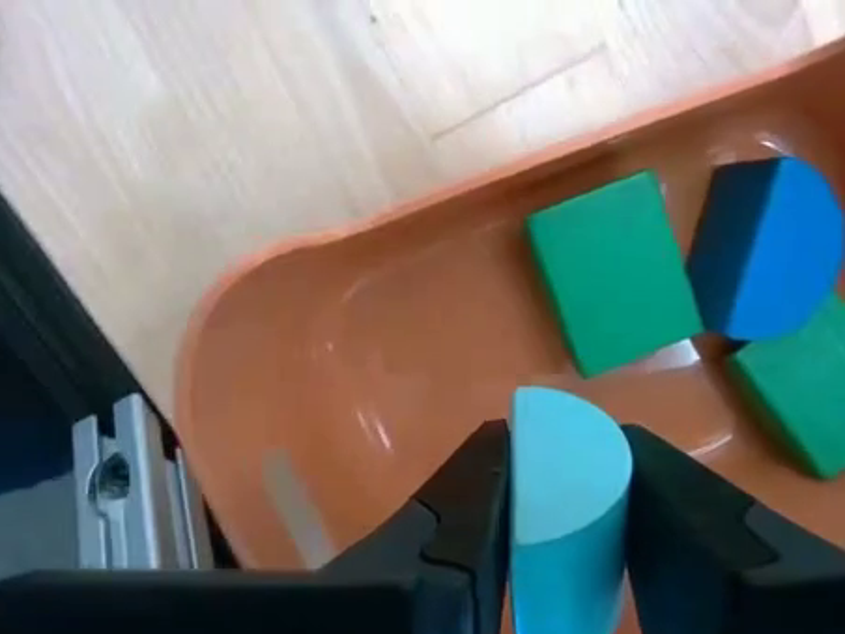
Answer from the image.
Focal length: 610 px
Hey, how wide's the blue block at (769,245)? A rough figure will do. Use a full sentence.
A grasp on the blue block at (769,245) requires a jaw opening of about 3 cm.
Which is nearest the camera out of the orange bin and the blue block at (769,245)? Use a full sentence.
Of the blue block at (769,245) and the orange bin, the one nearer the lens is the blue block.
